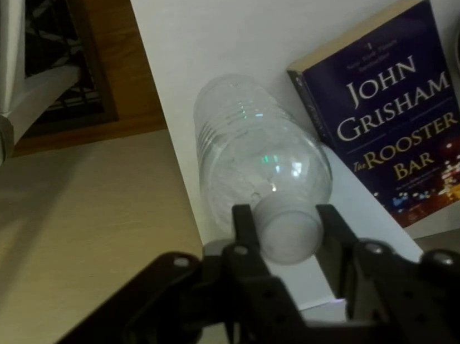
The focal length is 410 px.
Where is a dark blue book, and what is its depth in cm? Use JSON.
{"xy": [394, 113], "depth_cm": 33.4}
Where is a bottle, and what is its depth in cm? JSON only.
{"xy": [259, 146], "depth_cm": 18.9}
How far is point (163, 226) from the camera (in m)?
0.63
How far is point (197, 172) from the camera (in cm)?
37.5
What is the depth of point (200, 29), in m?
0.32
